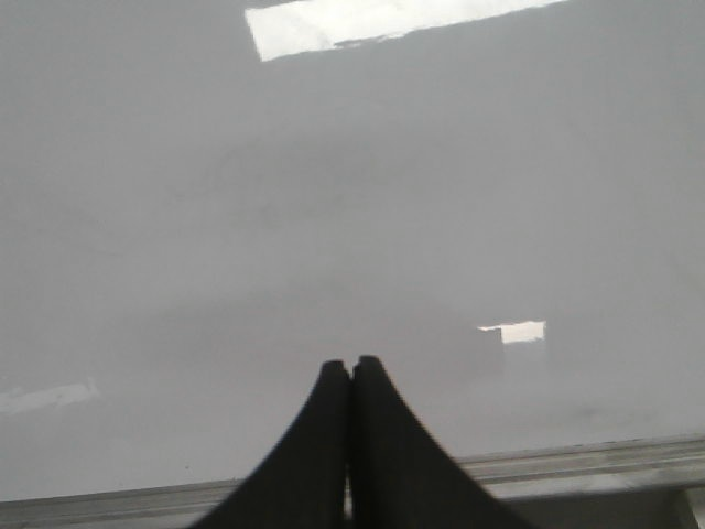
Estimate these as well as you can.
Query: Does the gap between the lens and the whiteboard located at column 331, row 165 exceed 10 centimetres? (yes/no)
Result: Yes.
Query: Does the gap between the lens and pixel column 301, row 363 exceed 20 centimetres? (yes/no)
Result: Yes.
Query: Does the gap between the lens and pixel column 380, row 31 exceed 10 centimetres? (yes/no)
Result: Yes.
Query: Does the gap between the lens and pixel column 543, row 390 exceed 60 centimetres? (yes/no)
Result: No.
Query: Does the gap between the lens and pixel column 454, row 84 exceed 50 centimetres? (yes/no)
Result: No.
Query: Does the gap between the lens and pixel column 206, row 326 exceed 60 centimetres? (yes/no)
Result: No.
